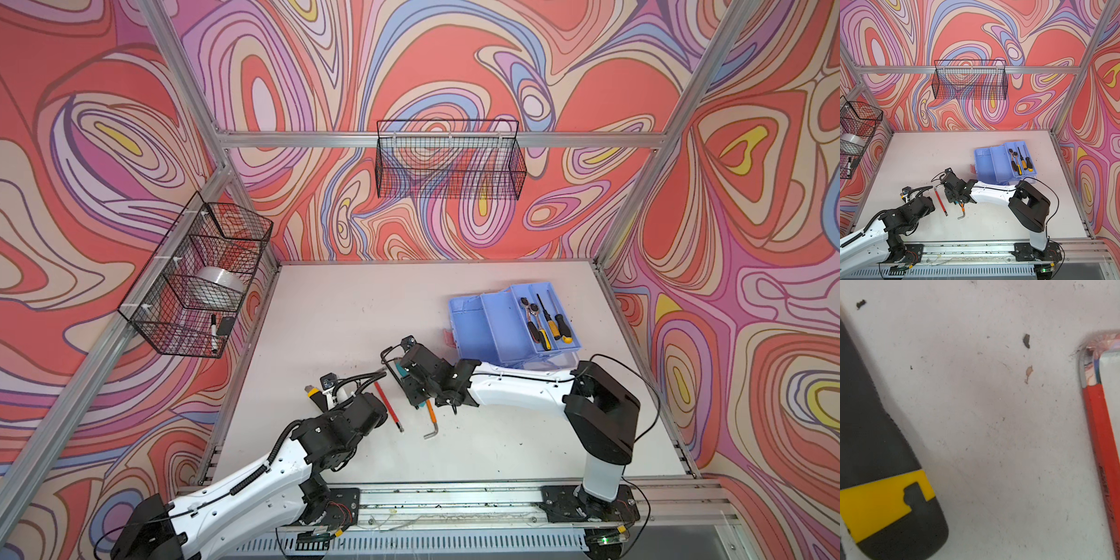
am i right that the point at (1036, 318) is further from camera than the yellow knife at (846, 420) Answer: yes
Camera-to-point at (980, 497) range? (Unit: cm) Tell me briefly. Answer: Its depth is about 16.1 centimetres.
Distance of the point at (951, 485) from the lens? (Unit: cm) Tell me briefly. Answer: 15.9 centimetres, roughly.
